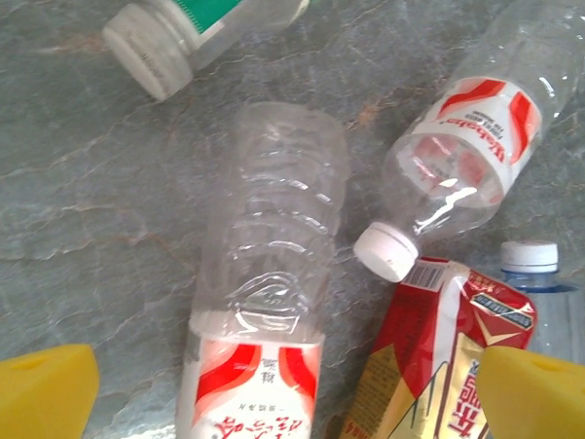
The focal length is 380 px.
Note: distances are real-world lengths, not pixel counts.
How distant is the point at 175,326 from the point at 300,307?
0.259 ft

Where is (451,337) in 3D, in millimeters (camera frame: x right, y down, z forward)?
(83, 62, 201)

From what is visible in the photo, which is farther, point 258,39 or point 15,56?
point 258,39

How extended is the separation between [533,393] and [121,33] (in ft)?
0.606

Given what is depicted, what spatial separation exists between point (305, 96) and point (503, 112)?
0.360 ft

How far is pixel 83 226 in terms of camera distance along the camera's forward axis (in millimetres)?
191

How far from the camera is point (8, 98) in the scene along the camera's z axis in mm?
179

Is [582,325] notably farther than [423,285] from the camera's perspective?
Yes

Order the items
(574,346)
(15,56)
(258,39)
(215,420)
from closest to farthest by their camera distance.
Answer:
1. (215,420)
2. (15,56)
3. (258,39)
4. (574,346)

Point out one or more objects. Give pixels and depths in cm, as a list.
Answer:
- red-white label (257, 391): 16.1 cm
- red-gold label (442, 367): 19.8 cm

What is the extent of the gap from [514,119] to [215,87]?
163mm

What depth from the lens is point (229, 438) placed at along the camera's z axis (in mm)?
158

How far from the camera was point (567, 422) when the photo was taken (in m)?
0.067

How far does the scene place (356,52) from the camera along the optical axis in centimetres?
24.7

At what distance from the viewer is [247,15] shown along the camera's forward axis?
180mm

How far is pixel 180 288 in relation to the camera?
0.208 m

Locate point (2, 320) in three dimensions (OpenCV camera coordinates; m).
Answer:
(-0.139, 0.049, 0.178)

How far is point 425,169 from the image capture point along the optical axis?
0.208 meters
